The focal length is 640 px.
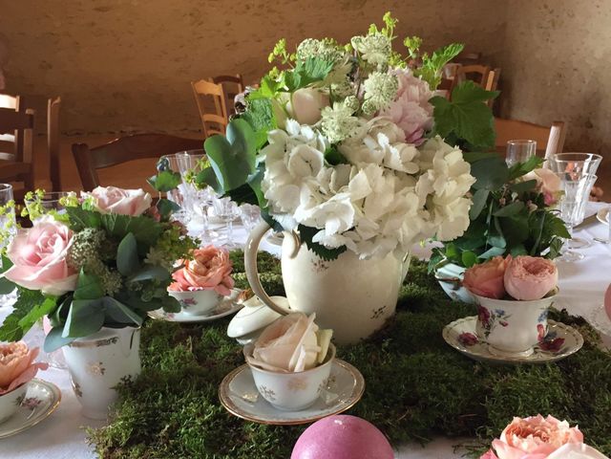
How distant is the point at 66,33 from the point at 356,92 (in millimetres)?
5414

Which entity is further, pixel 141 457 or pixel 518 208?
pixel 518 208

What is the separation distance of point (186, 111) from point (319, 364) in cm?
548

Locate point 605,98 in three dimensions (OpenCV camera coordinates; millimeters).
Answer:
(2022, -878, 4324)

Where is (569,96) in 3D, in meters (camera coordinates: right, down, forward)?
(1.94, -0.98, 4.71)

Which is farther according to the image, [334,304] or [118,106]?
[118,106]

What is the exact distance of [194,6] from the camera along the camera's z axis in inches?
220

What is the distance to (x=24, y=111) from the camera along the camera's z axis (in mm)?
2371

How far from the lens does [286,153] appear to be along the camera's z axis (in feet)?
2.48

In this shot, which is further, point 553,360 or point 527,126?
point 527,126

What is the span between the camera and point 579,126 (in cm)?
463

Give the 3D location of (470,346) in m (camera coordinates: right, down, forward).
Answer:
(0.23, 0.17, 0.91)

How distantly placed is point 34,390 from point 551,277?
71 centimetres

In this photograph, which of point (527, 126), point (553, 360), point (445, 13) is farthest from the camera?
point (445, 13)

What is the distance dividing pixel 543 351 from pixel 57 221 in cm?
67

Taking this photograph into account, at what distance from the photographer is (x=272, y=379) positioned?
74 centimetres

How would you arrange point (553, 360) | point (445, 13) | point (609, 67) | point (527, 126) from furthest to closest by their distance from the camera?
1. point (445, 13)
2. point (609, 67)
3. point (527, 126)
4. point (553, 360)

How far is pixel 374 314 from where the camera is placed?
0.95 metres

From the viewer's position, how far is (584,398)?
2.59 feet

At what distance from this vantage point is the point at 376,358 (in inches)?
35.3

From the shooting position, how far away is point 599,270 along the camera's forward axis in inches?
50.8

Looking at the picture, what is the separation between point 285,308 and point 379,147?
1.03 ft

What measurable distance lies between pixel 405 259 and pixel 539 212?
9.1 inches
